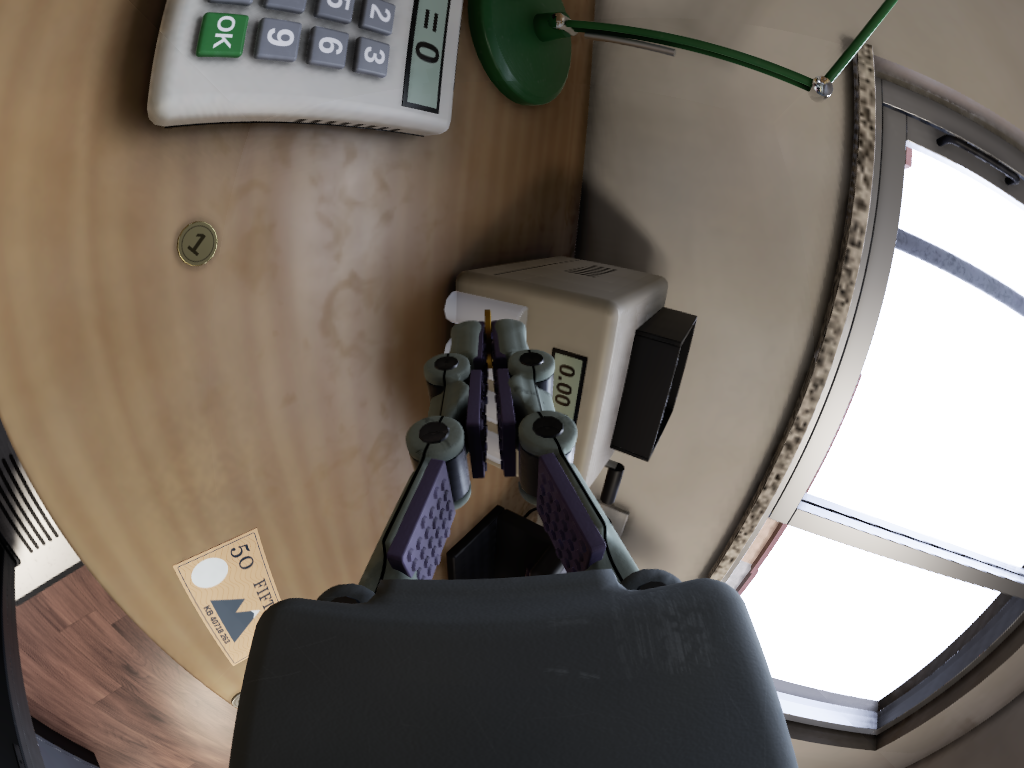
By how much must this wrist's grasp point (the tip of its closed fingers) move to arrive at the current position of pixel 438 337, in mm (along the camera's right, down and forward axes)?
(-56, -35, 191)

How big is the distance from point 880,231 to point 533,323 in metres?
0.501

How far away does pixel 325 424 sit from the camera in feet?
0.822

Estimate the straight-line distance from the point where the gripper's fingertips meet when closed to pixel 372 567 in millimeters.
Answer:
85

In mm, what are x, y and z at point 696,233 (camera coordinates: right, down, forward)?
(231, -188, 419)

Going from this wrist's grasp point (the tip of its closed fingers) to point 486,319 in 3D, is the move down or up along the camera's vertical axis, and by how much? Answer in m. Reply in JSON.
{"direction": "up", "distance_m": 0.019}

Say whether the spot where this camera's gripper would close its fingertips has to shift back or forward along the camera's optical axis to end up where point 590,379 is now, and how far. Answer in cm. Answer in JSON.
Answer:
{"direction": "forward", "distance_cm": 13.3}

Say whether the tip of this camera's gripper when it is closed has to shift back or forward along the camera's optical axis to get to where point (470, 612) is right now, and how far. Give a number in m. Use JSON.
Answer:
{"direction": "back", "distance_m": 0.093}

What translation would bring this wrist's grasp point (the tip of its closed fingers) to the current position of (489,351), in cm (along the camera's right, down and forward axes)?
(0.0, -0.6, 0.5)

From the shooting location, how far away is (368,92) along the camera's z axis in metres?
0.156

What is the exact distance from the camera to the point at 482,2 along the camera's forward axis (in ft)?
0.660

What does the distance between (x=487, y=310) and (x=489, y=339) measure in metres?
0.014

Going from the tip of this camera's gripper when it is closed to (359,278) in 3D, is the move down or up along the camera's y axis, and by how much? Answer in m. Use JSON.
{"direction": "up", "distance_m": 0.065}

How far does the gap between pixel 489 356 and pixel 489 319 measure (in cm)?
1.4

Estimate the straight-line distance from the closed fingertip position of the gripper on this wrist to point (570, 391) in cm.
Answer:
15.3

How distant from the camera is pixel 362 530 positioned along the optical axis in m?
0.313

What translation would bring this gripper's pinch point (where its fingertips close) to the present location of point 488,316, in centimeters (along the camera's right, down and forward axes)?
(-0.1, -2.0, 0.7)

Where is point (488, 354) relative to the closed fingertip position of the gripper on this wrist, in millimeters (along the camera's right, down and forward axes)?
(-1, -5, 6)

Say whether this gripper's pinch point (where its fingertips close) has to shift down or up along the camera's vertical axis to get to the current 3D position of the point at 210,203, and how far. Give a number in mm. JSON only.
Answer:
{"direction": "up", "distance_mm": 85}

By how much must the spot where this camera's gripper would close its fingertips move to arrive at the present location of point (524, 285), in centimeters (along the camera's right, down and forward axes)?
(1.7, -6.7, 14.1)
